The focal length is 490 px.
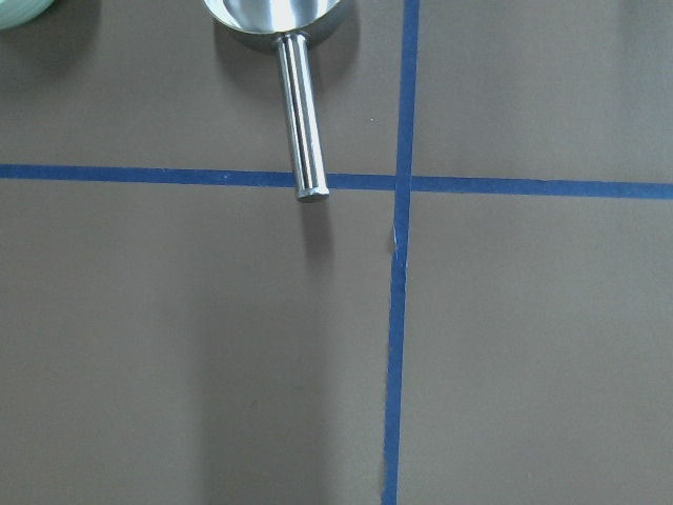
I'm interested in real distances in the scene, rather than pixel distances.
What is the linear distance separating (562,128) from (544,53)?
0.050m

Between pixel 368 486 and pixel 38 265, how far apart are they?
271mm

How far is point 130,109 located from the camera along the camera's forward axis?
1.086ft

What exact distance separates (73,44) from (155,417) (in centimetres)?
26.2

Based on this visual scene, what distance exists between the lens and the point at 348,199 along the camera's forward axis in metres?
0.320

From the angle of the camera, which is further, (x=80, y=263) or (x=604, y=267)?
(x=80, y=263)

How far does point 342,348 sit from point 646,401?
7.69 inches

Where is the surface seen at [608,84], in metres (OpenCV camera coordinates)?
(0.172, -0.106, 0.308)

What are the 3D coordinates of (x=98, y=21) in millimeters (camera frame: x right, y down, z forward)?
(-164, -157, 332)

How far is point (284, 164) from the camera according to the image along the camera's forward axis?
0.323m

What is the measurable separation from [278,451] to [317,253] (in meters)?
0.135

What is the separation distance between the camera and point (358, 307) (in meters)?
0.320

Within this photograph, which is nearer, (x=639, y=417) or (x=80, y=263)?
(x=639, y=417)

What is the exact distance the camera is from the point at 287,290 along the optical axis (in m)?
0.324

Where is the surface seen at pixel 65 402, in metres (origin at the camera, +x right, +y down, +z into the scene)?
(-0.188, 0.105, 0.336)

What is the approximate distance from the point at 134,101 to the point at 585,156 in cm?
30.0

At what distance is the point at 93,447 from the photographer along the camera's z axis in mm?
334

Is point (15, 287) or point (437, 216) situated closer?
point (437, 216)

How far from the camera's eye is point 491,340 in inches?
12.35

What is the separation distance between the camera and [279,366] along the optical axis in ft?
1.064

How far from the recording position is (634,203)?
307mm
